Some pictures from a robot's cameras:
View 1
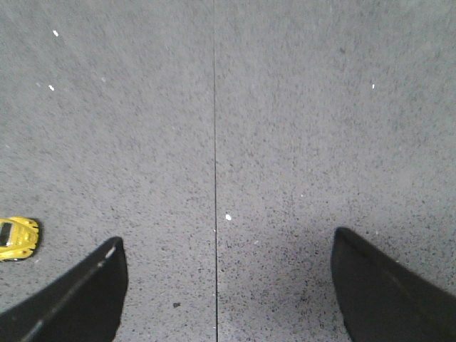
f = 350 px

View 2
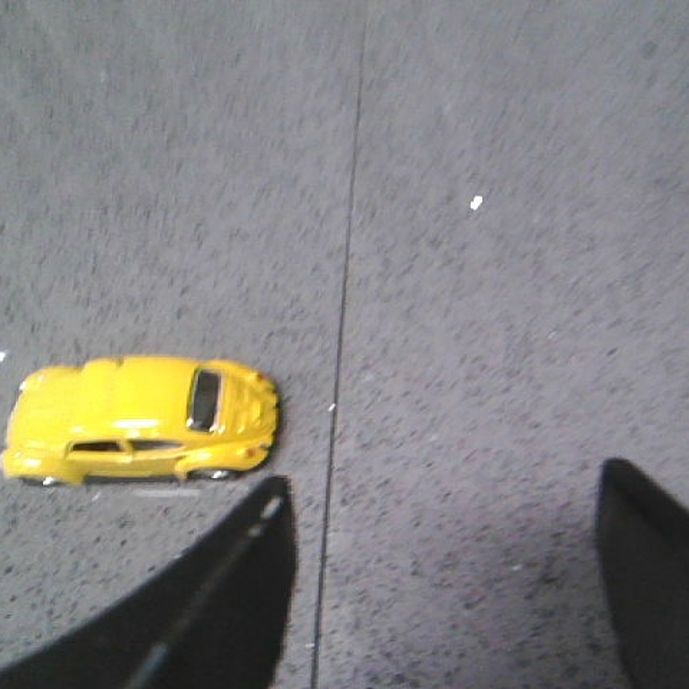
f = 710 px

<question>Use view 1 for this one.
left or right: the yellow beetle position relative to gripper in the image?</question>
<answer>left</answer>
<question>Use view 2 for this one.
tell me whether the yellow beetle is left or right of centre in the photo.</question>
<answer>left</answer>
